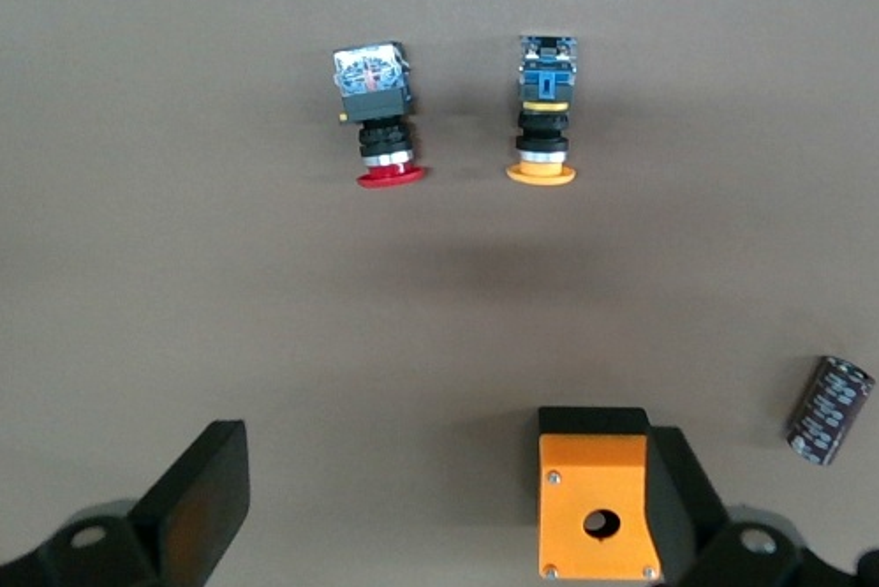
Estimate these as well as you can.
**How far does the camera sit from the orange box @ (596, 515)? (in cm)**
Estimated at 40.2 cm.

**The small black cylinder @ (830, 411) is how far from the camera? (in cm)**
41.8 cm from the camera.

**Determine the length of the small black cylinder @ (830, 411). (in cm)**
Around 6.5 cm, longest side.

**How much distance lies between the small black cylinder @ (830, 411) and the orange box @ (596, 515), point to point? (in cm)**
About 15.8 cm, straight-line.

